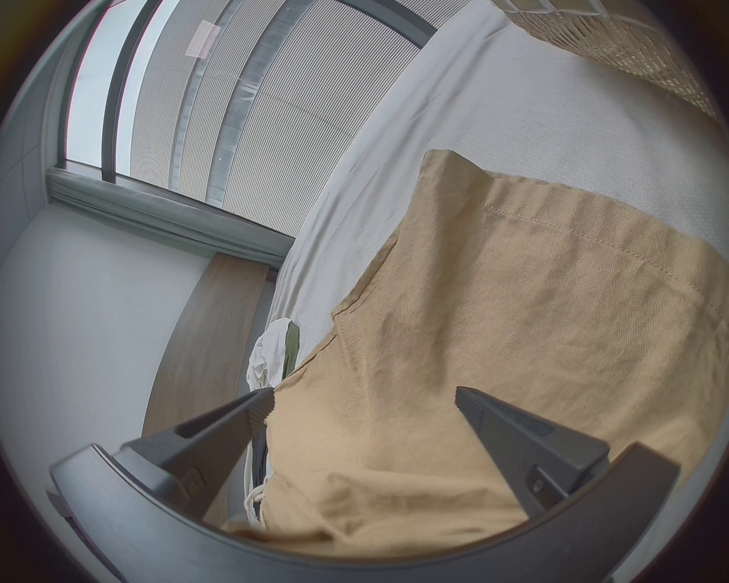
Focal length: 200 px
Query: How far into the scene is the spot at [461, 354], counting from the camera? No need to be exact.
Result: Looks like 4 in.
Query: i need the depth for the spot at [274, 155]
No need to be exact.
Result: It's 35 in away.
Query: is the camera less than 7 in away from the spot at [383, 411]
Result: Yes.
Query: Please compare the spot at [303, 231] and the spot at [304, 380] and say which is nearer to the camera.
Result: The spot at [304, 380], by the look of it.
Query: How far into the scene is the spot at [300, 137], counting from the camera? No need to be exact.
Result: Depth: 33 in.
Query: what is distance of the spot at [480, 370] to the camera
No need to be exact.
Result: The depth is 4 in.
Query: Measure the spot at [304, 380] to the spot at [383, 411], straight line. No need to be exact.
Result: The distance is about 7 in.
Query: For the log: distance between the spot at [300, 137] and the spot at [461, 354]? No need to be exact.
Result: Roughly 46 in in a straight line.
